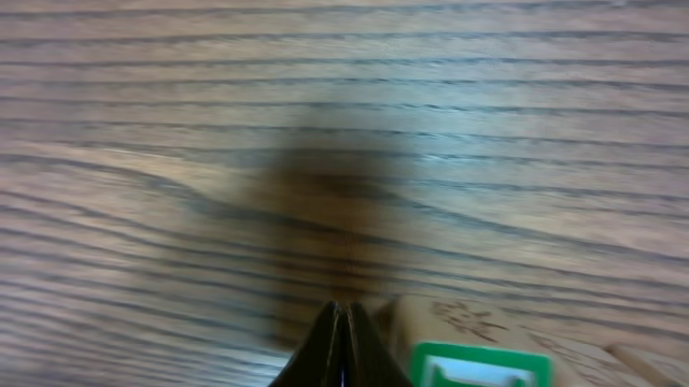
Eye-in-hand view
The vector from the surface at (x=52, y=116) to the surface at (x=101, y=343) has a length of 7.2cm.
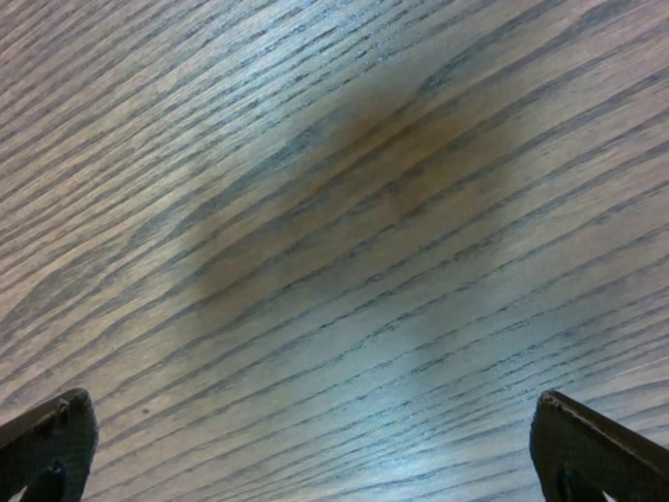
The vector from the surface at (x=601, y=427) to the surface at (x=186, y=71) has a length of 13.4cm.
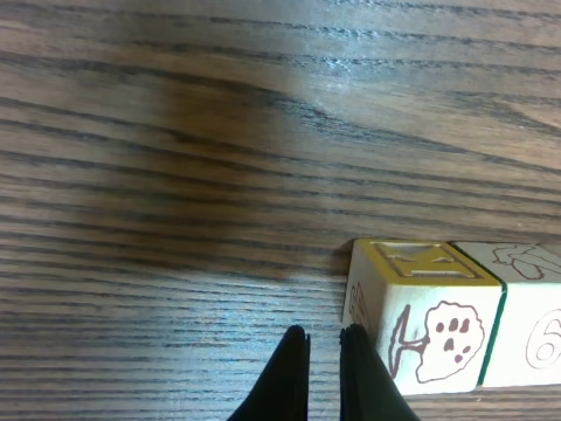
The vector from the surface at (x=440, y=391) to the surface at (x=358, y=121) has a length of 7.2cm.
